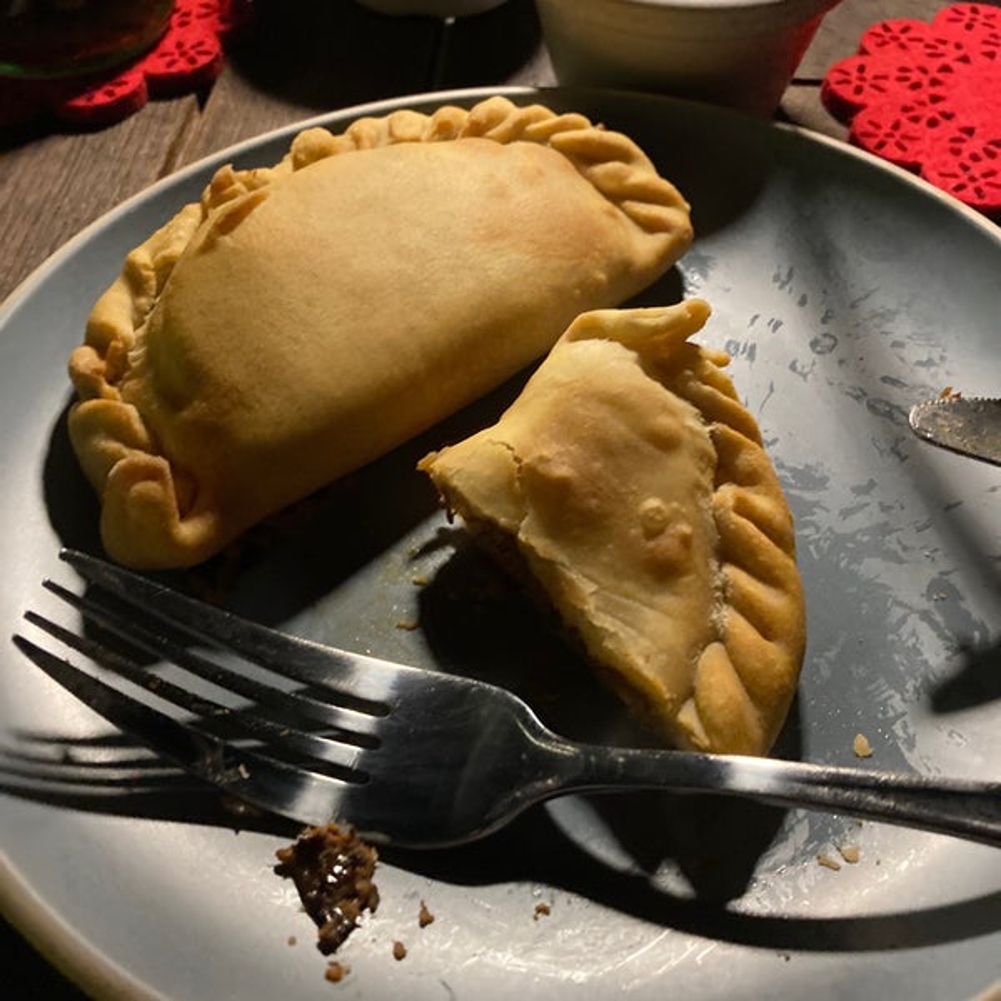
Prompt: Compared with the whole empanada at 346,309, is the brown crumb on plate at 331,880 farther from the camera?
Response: nope

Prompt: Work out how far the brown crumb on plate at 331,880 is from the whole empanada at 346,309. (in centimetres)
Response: about 10.2 centimetres

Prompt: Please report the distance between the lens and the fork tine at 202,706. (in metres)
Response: about 0.256 metres

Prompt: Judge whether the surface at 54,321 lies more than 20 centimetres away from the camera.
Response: yep

